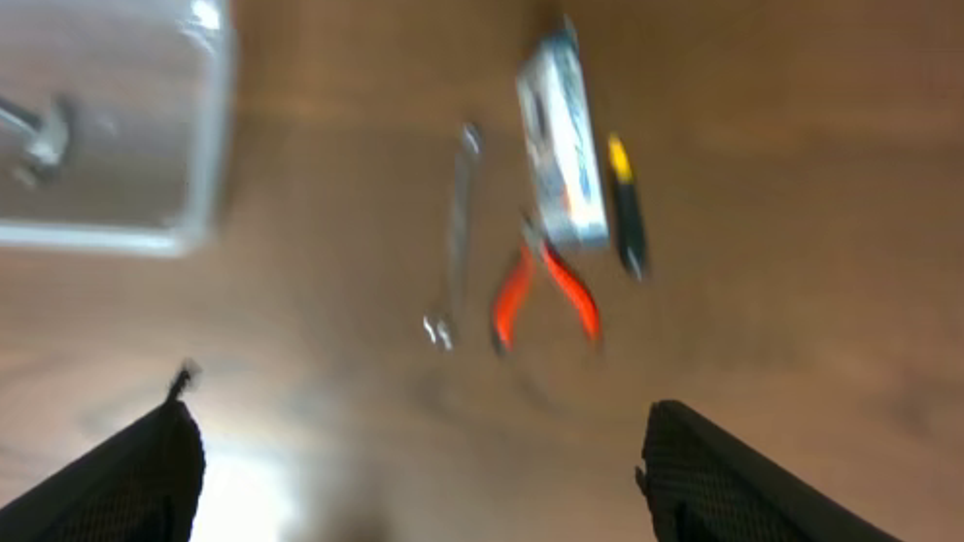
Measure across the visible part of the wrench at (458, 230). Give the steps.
Real size ≈ 16.4 cm
Endpoints: (437, 342), (478, 130)
Apparent size = √((478 − 437)² + (342 − 130)²) = 216 px
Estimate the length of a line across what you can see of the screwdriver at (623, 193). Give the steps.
Real size ≈ 11.4 cm
Endpoints: (615, 134), (636, 278)
Apparent size = √((636 − 615)² + (278 − 134)²) = 146 px
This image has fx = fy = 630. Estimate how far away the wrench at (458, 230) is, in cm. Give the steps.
Depth = focal length × real size / apparent size = 630 × 16.4 / 216 = 47.8 cm
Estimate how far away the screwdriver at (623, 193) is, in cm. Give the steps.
Depth = focal length × real size / apparent size = 630 × 11.4 / 146 = 49.2 cm
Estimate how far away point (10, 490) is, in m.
0.44
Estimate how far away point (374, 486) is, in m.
0.46
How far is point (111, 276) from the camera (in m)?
0.46
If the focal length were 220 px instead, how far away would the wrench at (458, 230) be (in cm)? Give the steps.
Depth = focal length × real size / apparent size = 220 × 16.4 / 216 = 16.7 cm
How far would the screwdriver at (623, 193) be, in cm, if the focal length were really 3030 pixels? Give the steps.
Depth = focal length × real size / apparent size = 3030 × 11.4 / 146 = 236.6 cm
